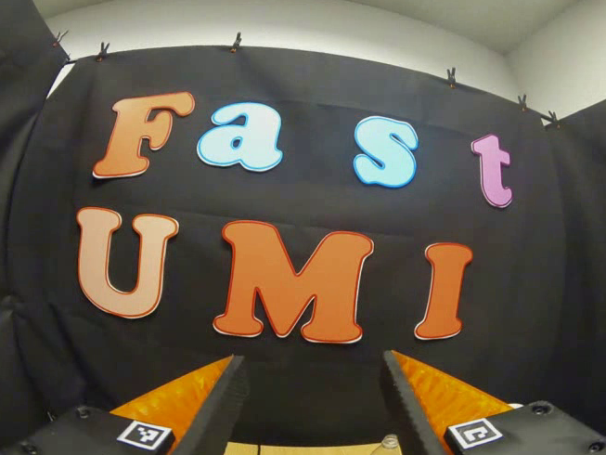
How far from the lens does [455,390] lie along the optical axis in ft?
0.297

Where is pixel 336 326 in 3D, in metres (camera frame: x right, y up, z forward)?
(0.079, -0.270, 0.674)

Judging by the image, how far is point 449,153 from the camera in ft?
2.576

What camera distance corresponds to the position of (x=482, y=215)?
75.9 cm

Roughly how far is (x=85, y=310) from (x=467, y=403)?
882 mm

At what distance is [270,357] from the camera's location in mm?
655

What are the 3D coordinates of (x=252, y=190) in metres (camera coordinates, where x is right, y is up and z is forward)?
(-0.122, 0.101, 0.710)

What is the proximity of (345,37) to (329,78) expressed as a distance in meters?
1.278

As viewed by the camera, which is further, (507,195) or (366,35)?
(366,35)

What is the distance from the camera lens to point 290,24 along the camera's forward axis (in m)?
1.591

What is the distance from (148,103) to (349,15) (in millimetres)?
1877

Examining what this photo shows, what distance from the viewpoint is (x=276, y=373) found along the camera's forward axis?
2.133 ft

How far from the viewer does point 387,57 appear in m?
1.644

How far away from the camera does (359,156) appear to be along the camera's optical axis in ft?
2.467

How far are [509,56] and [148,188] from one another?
125.56 inches

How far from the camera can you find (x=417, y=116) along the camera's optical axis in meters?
0.805

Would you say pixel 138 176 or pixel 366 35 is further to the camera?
pixel 366 35

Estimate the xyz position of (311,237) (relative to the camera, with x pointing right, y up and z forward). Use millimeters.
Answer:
(20, -26, 701)

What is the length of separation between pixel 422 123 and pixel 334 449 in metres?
1.122

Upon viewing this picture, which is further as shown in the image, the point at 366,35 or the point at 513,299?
the point at 366,35

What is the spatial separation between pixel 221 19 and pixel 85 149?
63.89 inches
